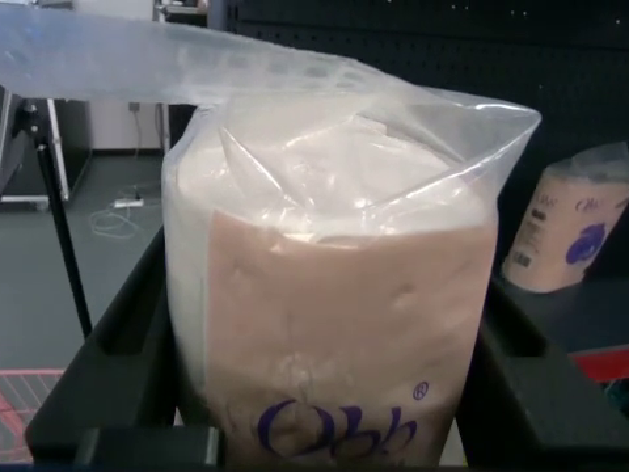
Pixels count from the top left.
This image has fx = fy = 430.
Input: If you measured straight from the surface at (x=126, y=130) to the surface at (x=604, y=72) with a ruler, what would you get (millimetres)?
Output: Taking depth into account, the surface at (x=126, y=130) and the surface at (x=604, y=72) are 3082 mm apart.
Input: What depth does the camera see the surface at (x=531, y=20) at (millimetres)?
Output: Relative to the camera, the surface at (x=531, y=20) sits at a depth of 670 mm.
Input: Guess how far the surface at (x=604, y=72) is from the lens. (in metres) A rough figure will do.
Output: Along the camera's viewing axis, the surface at (x=604, y=72) is 0.77 m out.
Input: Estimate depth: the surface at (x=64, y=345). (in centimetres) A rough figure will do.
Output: Looking through the camera, the surface at (x=64, y=345) is about 167 cm away.
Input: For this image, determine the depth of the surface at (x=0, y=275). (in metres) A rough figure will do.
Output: In this image, the depth of the surface at (x=0, y=275) is roughly 1.92 m.
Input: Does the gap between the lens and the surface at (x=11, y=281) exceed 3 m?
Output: No
